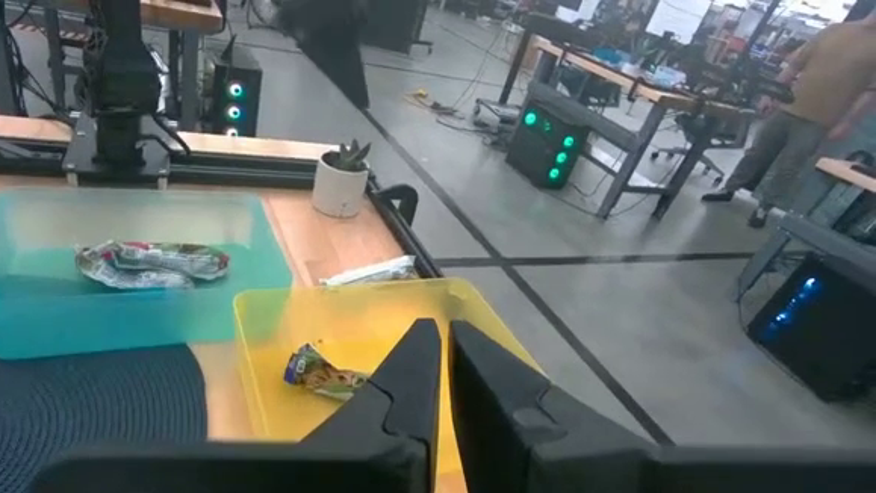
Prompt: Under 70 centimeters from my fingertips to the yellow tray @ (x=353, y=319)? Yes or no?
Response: yes

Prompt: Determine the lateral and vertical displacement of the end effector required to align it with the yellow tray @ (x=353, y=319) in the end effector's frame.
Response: left 5.1 centimeters, down 17.4 centimeters

